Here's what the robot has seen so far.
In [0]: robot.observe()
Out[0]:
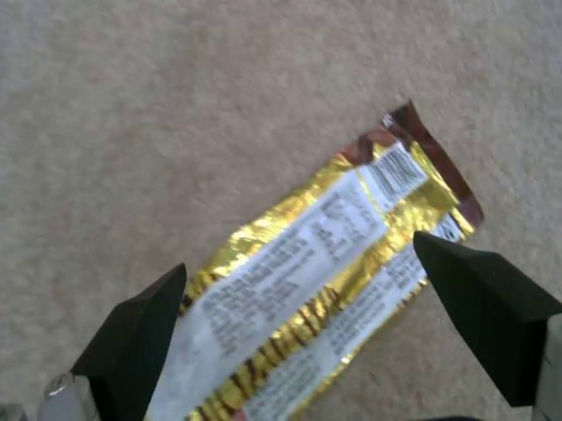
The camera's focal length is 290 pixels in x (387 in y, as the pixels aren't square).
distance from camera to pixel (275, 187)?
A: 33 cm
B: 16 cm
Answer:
B
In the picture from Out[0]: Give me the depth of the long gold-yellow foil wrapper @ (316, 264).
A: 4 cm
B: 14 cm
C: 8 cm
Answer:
B
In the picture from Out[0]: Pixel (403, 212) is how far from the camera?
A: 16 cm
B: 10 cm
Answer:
A
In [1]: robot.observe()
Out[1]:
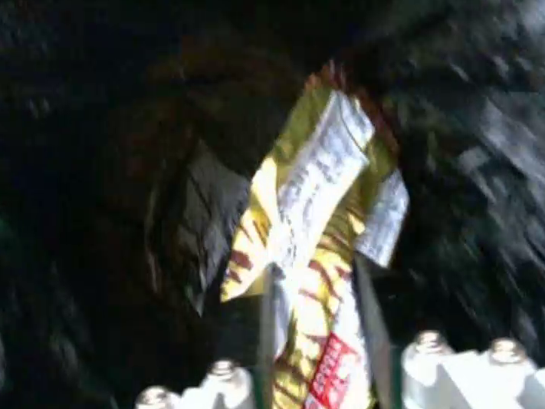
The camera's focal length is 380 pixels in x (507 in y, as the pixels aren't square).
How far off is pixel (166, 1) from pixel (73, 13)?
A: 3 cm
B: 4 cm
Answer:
B
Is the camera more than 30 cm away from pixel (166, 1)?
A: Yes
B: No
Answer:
B
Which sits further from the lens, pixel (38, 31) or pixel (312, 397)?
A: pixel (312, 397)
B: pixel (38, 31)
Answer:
B
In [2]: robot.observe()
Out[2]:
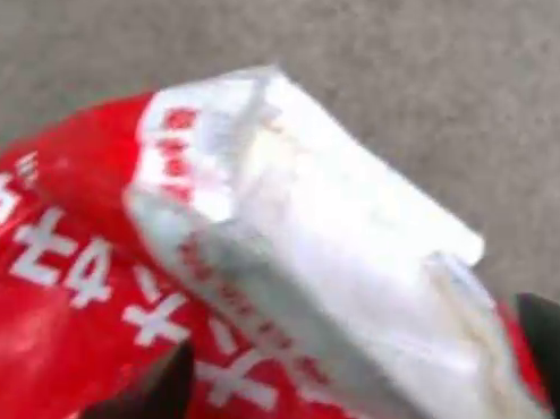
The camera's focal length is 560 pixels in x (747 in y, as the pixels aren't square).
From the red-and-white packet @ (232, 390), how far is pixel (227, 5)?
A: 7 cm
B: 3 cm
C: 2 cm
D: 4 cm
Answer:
A
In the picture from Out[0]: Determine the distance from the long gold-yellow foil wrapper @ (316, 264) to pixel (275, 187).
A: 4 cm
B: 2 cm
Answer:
A
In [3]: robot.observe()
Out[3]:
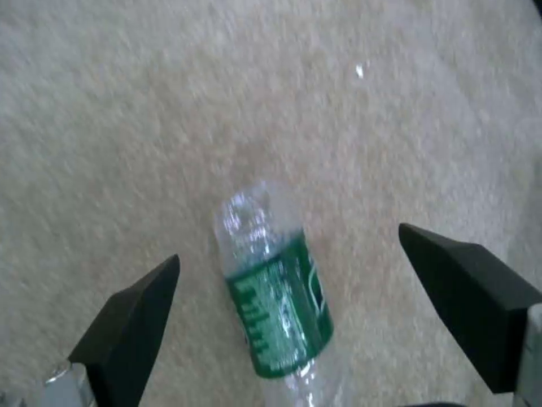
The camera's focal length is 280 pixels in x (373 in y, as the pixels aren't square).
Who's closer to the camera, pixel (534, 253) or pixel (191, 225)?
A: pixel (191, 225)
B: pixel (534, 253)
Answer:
A
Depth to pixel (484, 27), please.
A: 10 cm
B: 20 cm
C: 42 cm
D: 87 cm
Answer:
C
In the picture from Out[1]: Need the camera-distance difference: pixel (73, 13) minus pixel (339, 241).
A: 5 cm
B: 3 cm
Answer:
B
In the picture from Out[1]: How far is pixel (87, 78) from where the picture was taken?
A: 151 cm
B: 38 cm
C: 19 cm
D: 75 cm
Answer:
C
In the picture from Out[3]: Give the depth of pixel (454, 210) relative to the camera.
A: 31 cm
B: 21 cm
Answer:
A
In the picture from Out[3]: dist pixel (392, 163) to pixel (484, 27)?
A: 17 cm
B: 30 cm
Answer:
B
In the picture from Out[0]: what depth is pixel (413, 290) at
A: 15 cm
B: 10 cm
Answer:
A
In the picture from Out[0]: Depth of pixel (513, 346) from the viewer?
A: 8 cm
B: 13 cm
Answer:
A
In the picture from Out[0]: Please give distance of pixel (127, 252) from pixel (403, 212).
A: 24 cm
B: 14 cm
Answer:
B
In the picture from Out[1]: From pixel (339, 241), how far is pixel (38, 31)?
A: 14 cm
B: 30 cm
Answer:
A
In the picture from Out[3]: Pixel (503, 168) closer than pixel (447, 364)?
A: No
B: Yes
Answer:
A
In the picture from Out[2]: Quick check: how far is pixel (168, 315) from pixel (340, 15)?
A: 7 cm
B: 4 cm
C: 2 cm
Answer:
A
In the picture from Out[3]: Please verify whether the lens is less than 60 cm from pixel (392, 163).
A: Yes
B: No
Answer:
A
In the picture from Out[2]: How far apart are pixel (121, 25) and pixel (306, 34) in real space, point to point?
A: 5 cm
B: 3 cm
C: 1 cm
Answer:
A
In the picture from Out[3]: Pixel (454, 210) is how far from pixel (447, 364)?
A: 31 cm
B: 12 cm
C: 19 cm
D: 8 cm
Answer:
B
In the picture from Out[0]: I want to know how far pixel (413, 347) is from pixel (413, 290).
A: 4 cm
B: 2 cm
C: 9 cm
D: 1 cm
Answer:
B
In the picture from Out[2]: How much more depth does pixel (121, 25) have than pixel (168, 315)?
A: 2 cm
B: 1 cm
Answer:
A
